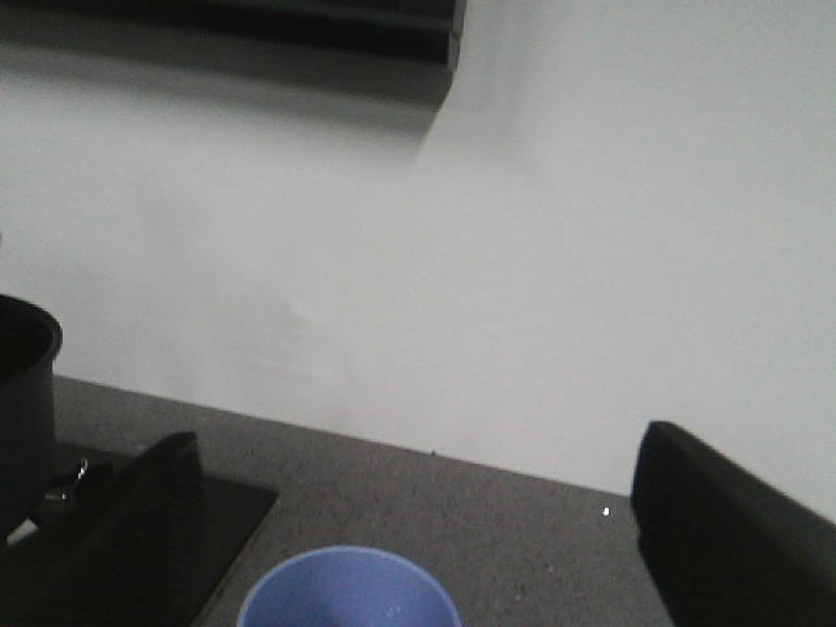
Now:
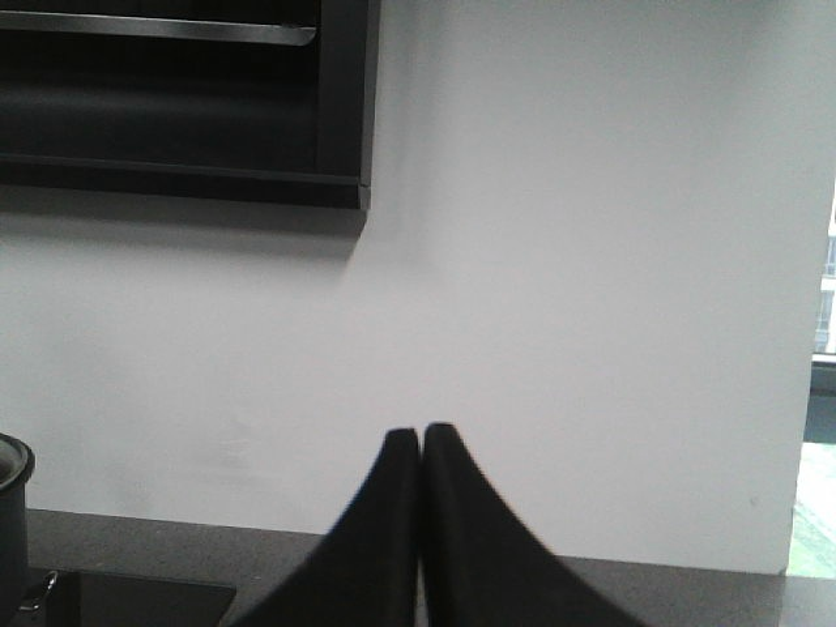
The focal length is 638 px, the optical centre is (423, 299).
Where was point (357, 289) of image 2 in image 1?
[434, 171]
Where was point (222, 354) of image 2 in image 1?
[276, 235]
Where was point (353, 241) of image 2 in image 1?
[433, 110]
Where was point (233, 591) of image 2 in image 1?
[274, 494]
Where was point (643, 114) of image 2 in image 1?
out of view
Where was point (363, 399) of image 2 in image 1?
[431, 300]
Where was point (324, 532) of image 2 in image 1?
[375, 438]
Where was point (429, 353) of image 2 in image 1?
[512, 254]
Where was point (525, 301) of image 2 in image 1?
[638, 201]
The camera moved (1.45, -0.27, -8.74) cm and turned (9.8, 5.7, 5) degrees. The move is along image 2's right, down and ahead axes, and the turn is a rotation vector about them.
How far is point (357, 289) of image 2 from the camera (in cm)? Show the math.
Match in image 1: (434, 171)
Lens distortion: small
Corrected for the turn = (434, 171) rotated by (-9.8, -5.7, -5) degrees = (364, 284)
Shift in x = 364 - 357 = 7 px, too small to triangulate
Estimated depth ≈ 59.1 cm
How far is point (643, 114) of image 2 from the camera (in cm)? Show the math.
Match in image 1: out of view, so can't triangulate
Estimated depth ≈ 56.4 cm
